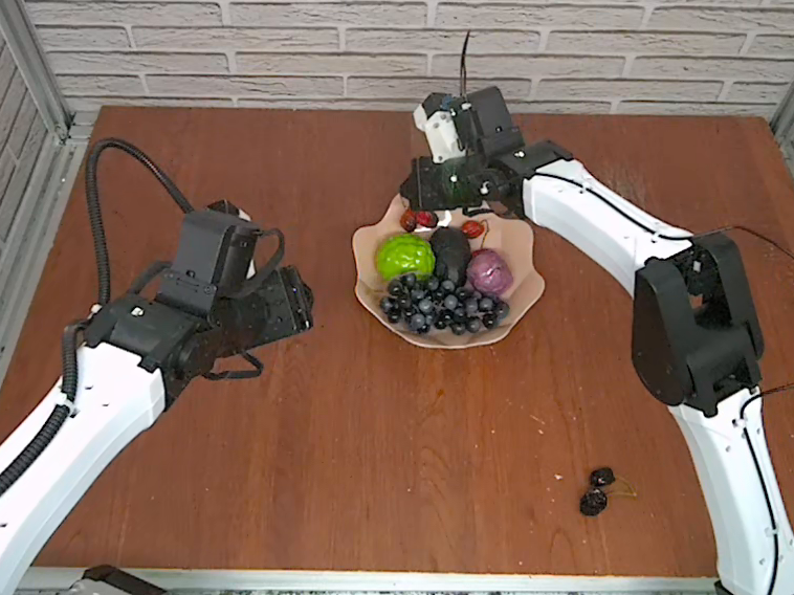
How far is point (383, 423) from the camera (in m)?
0.917
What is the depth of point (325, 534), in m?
0.834
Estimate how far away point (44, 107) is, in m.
1.228
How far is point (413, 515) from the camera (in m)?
0.851
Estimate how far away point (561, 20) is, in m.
1.147
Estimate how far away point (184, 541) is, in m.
0.828
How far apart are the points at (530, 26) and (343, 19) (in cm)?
28.5
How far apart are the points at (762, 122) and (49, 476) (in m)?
1.200
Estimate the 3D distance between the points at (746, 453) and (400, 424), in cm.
40.5
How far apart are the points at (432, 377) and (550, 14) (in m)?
0.567
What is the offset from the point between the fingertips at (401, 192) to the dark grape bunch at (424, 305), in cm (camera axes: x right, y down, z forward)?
2.6, 13.8, -11.1
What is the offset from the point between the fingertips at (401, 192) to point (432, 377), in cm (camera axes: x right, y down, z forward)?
3.7, 23.4, -7.6
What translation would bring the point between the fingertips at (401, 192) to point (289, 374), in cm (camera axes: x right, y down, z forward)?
-14.3, 23.0, -7.3
